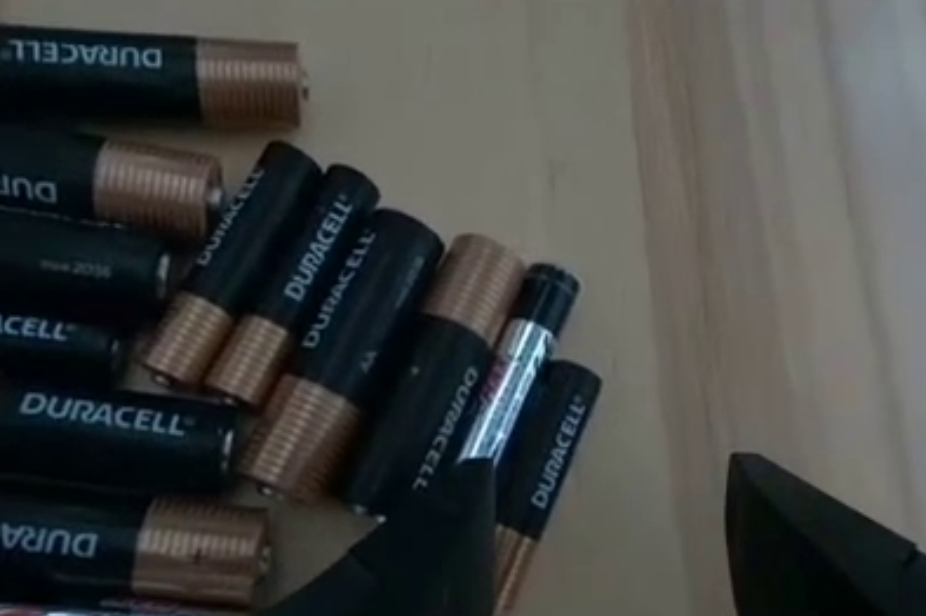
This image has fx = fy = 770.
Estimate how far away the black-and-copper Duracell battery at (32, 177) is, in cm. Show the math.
Real span ≈ 1.2 cm
Endpoints: (27, 207), (42, 128)
Span in the image = √((42 - 27)² + (207 - 128)²) = 80 px
Depth = focal length · real span / span in the image = 770 · 1.2 / 80 = 11.6 cm
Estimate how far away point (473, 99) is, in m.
0.15
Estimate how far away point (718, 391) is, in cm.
14.6
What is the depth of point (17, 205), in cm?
11.4
